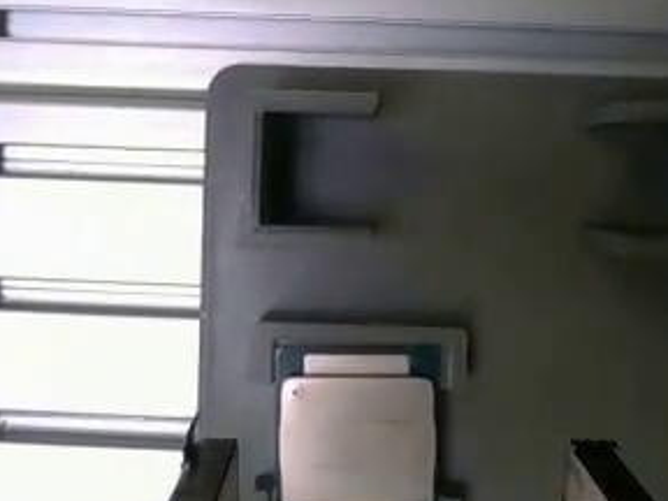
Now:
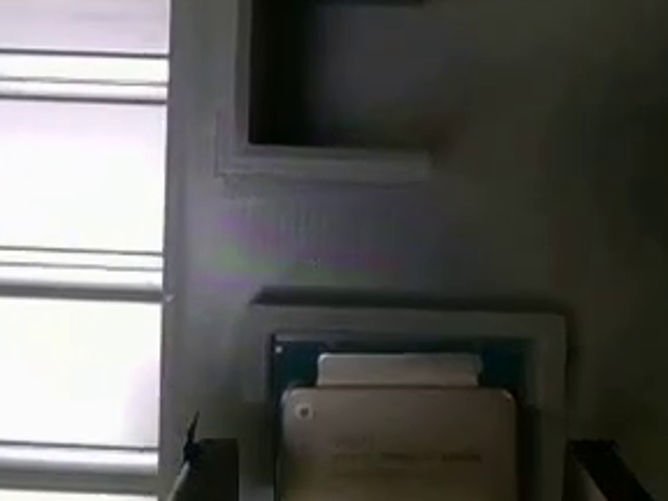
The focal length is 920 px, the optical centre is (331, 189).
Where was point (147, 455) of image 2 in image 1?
[188, 424]
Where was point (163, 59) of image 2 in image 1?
[201, 153]
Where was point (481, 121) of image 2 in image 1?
[414, 197]
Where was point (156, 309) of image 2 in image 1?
[196, 323]
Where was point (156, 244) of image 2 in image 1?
[196, 280]
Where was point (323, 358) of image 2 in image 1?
[308, 357]
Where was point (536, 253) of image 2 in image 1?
[451, 286]
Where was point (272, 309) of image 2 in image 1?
[274, 325]
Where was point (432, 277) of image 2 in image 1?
[381, 301]
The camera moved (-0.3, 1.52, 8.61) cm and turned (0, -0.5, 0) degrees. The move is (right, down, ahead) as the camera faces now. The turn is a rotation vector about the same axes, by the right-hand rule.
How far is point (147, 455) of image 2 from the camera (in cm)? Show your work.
Same point in image 1: (188, 424)
Lens distortion: small
Without the rotation = (188, 424) rotated by (0, 0.5, 0) degrees = (196, 424)
Disparity in x = 196 - 147 = 49 px
Pixels from centre = 196 - 331 = -135 px
Depth = (focal length × move right - pixels from centre × move ahead) / disparity = (920 × (-0.3) - (-135) × 8.61) / 49 = (-276 - (-1162.35)) / 49 = 886.35 / 49 = 18.1 cm
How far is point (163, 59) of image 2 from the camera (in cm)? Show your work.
Same point in image 1: (201, 153)
Lens distortion: small
Without the rotation = (201, 153) rotated by (0, 0.5, 0) degrees = (209, 153)
Disparity in y = 153 - 59 = 94 px
Pixels from centre = 153 - 189 = -36 px
Depth = (focal length × move down - pixels from centre × move ahead) / disparity = (920 × 1.52 - (-36) × 8.61) / 94 = (1398.4 - (-309.96)) / 94 = 1708.36 / 94 = 18.2 cm
